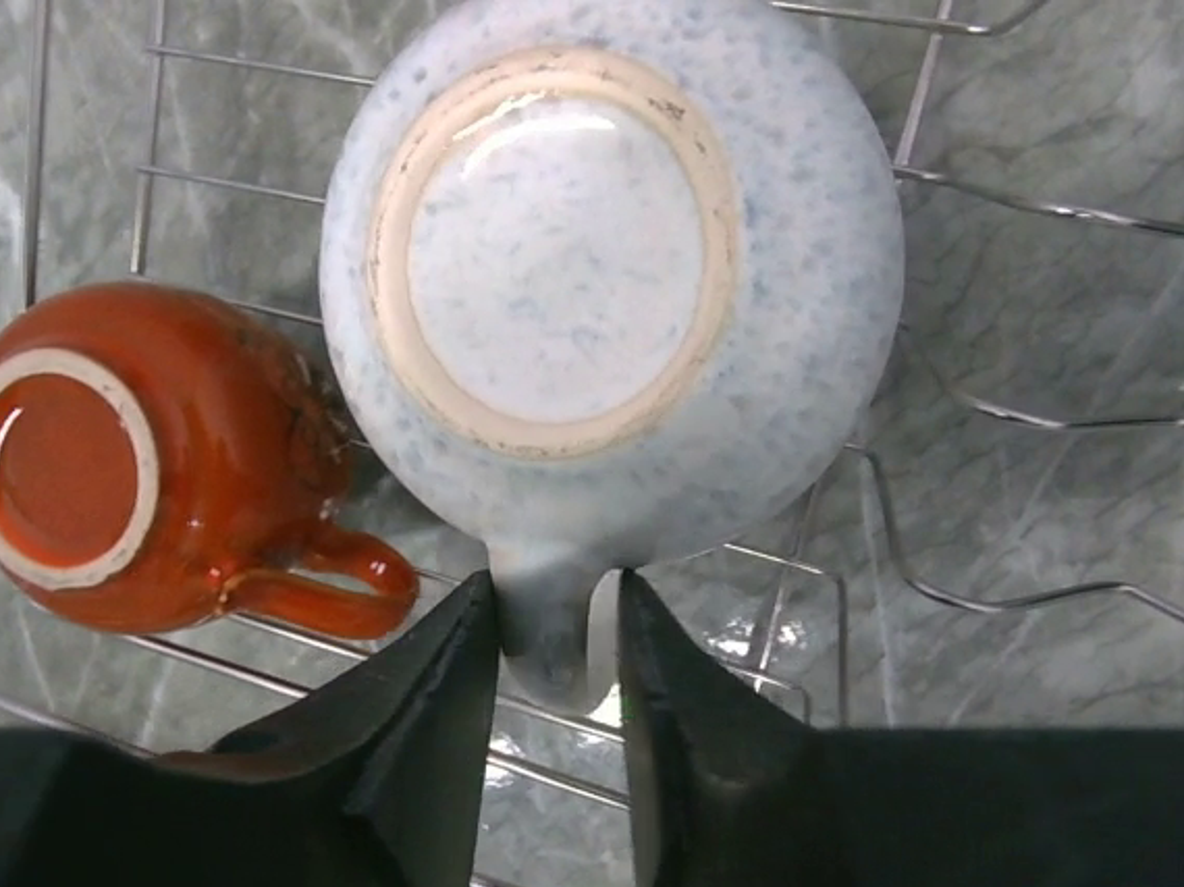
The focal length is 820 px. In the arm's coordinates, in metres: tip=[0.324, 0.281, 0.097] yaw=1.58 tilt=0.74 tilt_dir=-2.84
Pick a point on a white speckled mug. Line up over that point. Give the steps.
White speckled mug: at (613, 244)
Going straight down, the gripper lands at: (555, 595)
Gap right in the picture ≈ 0.016 m
Gap up in the picture ≈ 0.059 m
Picture right, in the arm's axes = (cos(yaw), sin(yaw)) = (cos(1.58), sin(1.58)) = (-0.009, 1.000)
Picture up, in the arm's axes = (-sin(yaw), cos(yaw)) = (-1.000, -0.009)
Move = gap right · picture right + gap up · picture up = 0.016 · (-0.009, 1.000) + 0.059 · (-1.000, -0.009) = (-0.059, 0.015) m
Goal = tip + move = (0.324, 0.281) + (-0.059, 0.015) = (0.265, 0.296) m
Distance to move = √((-0.059)² + 0.015²) = 0.061 m
Already lined up (within 0.02 m)? 0.061 ≥ 0.02, so no
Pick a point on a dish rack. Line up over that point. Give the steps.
Dish rack: at (788, 566)
Going straight down, the gripper lands at: (555, 595)
Gap right in the picture ≈ 0.039 m
Gap up in the picture ≈ -0.014 m, ignoring height (the point only appears above the landing spot because of the viewpoint)
Picture right, in the arm's axes = (cos(yaw), sin(yaw)) = (cos(1.58), sin(1.58)) = (-0.009, 1.000)
Picture up, in the arm's axes = (-sin(yaw), cos(yaw)) = (-1.000, -0.009)
Move = gap right · picture right + gap up · picture up = 0.039 · (-0.009, 1.000) + (-0.014) · (-1.000, -0.009) = (0.014, 0.039) m
Goal = tip + move = (0.324, 0.281) + (0.014, 0.039) = (0.338, 0.320) m
Distance to move = √(0.014² + 0.039²) = 0.041 m
Already lined up (within 0.02 m)? 0.041 ≥ 0.02, so no
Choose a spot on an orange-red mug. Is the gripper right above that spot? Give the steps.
Orange-red mug: at (150, 445)
Going straight down, the gripper lands at: (555, 595)
Gap right in the picture ≈ -0.083 m
Gap up in the picture ≈ 0.026 m
Picture right, in the arm's axes = (cos(yaw), sin(yaw)) = (cos(1.58), sin(1.58)) = (-0.009, 1.000)
Picture up, in the arm's axes = (-sin(yaw), cos(yaw)) = (-1.000, -0.009)
Move = gap right · picture right + gap up · picture up = -0.083 · (-0.009, 1.000) + 0.026 · (-1.000, -0.009) = (-0.025, -0.083) m
Goal = tip + move = (0.324, 0.281) + (-0.025, -0.083) = (0.299, 0.198) m
Distance to move = √((-0.025)² + (-0.083)²) = 0.087 m
Lined up (within 0.02 m)? 0.087 ≥ 0.02, so no
